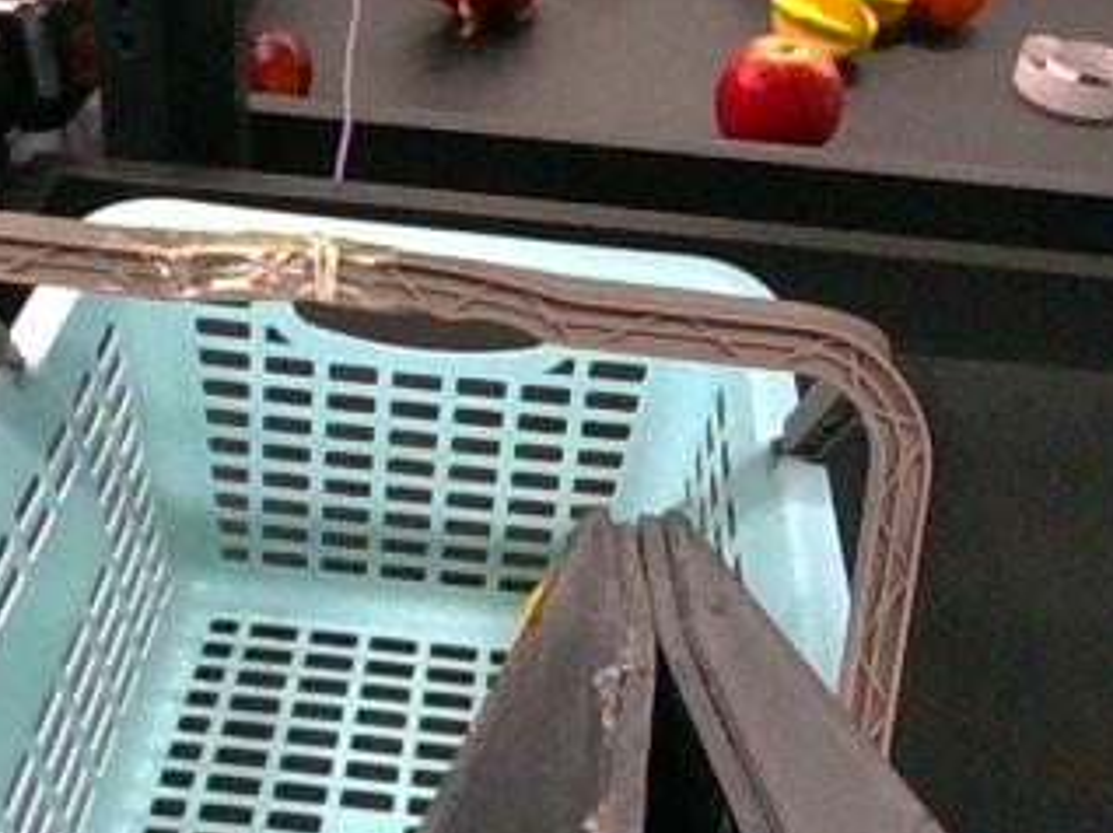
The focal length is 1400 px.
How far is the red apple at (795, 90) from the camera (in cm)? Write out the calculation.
Actual size ≈ 9.4 cm
Endpoints: (719, 84), (845, 95)
Size in the image = √((845 - 719)² + (95 - 84)²) = 126 px
Distance from the camera = focal length × actual size / size in the image = 1400 × 9.4 / 126 = 104.4 cm
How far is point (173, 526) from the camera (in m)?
0.64
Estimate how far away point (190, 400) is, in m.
0.62
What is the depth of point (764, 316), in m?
0.34
